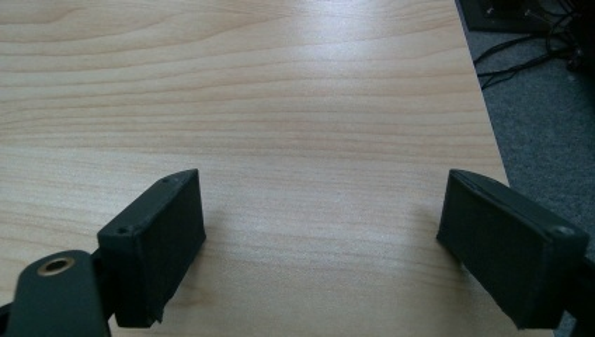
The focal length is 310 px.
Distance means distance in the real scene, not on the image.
- Please estimate how far the spot at <416, 149> lies from the spot at <324, 156>.
- Around 3.5 cm, point to point.
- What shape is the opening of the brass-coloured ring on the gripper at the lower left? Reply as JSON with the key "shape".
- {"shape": "round"}
- Not the pixel distance, the real one: how far is the spot at <135, 146> from the spot at <212, 58>?
- Estimated: 5.4 cm.
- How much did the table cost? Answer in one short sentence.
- I can't tell the table's price from a photo.
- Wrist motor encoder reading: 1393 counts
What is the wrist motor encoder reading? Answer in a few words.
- 1393 counts
- Please estimate how far the spot at <61, 93> lies from the spot at <281, 106>.
- Roughly 9.7 cm.
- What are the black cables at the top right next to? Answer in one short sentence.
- The black cables are next to the edge of the wooden tabletop.
- how far away is the spot at <257, 87> from the spot at <504, 306>
- That's roughly 11.2 cm.
